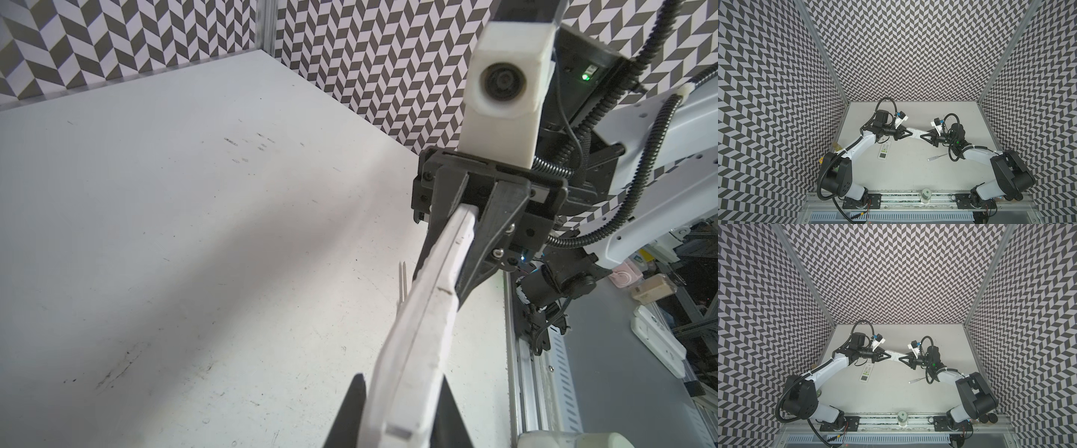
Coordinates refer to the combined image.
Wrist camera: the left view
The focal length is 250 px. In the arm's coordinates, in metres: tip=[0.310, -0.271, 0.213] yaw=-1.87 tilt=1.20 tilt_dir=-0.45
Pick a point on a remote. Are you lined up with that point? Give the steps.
Remote: at (420, 329)
Spot straight below the gripper: (385, 391)
Offset right in the image ≈ -0.004 m
Offset up in the image ≈ 0.006 m
Image right, in the arm's axes = (cos(yaw), sin(yaw)) = (cos(-1.87), sin(-1.87)) = (-0.295, -0.956)
Image up, in the arm's axes = (-sin(yaw), cos(yaw)) = (0.956, -0.295)
Move = offset right × image right + offset up × image up = -0.004 × (-0.295, -0.956) + 0.006 × (0.956, -0.295) = (0.007, 0.002) m
Target = tip + move = (0.310, -0.271) + (0.007, 0.002) = (0.317, -0.269) m
Distance to move = √(0.007² + 0.002²) = 0.007 m
Lined up (within 0.02 m)? 0.007 < 0.02, so yes
